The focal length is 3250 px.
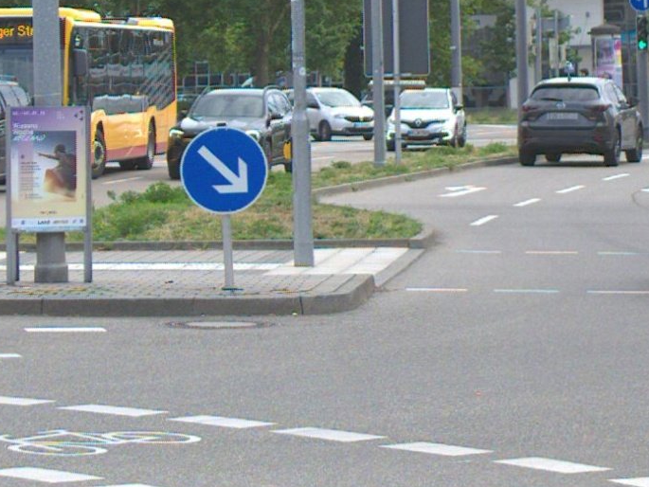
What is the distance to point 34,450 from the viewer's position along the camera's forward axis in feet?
44.5

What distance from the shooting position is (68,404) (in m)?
15.5

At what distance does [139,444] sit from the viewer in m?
13.9

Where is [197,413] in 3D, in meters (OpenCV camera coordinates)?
(-0.59, 0.79, 15.16)

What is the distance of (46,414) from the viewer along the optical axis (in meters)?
15.0

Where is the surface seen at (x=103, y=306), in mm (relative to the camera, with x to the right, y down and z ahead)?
(-1472, 419, 21614)

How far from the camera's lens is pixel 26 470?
1298cm

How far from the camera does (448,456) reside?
13548 millimetres

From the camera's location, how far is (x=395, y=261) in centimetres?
2817

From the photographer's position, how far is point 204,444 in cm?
1386

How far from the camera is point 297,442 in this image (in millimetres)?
14025

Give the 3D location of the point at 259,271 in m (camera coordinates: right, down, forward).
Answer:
(-0.53, 0.22, 26.30)
